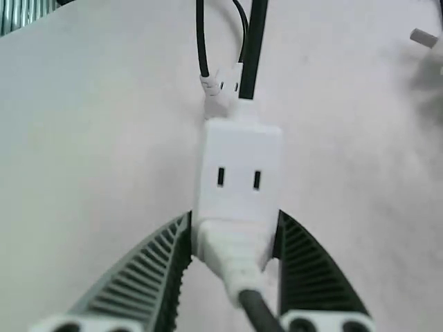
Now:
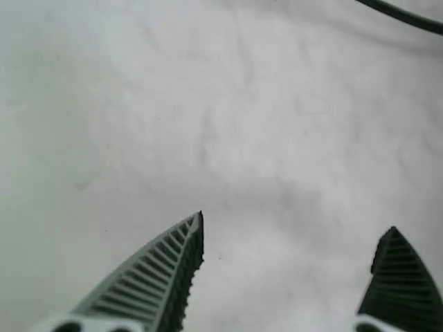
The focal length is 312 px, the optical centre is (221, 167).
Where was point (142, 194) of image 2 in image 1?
out of view
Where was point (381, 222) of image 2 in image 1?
out of view
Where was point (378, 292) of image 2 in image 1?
on the gripper
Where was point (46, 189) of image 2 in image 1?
out of view
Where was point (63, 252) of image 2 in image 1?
out of view
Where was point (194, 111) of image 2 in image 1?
[219, 287]
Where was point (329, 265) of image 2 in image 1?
out of view
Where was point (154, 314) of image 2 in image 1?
on the gripper
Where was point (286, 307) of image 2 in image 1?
out of view
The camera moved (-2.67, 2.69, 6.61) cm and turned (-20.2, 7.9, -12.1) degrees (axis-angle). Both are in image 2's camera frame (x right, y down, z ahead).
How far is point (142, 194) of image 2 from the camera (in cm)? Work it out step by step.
In image 1: out of view, so can't triangulate
Estimated depth ≈ 16.0 cm
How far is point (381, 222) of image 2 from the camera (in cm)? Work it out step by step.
In image 1: out of view, so can't triangulate
Estimated depth ≈ 14.5 cm
